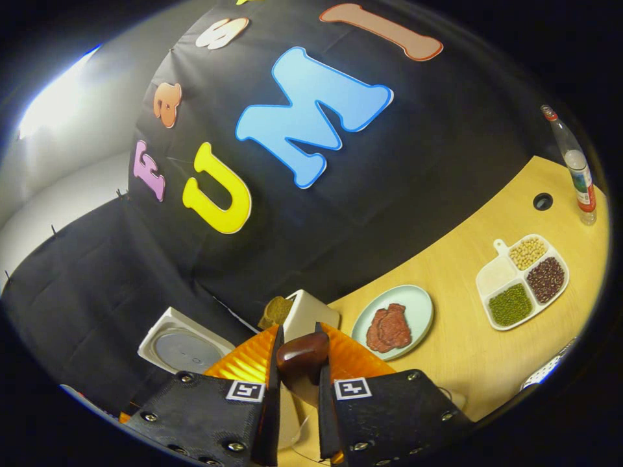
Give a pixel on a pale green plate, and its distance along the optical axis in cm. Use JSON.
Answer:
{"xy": [416, 305], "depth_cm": 39.1}

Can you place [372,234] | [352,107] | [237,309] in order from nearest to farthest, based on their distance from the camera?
1. [352,107]
2. [372,234]
3. [237,309]

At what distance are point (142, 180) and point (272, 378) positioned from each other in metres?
1.142

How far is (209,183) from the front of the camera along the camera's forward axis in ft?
2.060

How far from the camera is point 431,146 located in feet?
1.173

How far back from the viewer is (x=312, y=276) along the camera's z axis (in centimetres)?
69.0

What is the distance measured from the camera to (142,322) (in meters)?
0.680

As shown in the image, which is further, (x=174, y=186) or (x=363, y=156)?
(x=174, y=186)

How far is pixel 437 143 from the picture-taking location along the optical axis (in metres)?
0.347

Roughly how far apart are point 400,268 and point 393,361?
31.9 cm

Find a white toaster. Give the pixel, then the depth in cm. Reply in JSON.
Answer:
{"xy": [302, 311], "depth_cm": 48.5}

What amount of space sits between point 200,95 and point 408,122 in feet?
1.994

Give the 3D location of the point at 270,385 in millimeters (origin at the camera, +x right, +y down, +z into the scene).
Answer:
(-16, 75, 66)

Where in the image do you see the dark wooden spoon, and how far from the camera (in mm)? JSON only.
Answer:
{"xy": [302, 357], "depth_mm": 83}

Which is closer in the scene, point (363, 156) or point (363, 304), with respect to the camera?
point (363, 156)

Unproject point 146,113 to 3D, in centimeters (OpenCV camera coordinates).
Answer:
(-71.7, -62.3, 54.5)

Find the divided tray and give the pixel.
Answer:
[523, 279]

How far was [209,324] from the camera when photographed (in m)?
0.890

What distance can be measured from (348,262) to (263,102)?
562 mm

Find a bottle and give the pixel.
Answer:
(578,172)

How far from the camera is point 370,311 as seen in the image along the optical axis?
1.590 ft

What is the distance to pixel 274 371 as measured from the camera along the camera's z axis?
79 millimetres
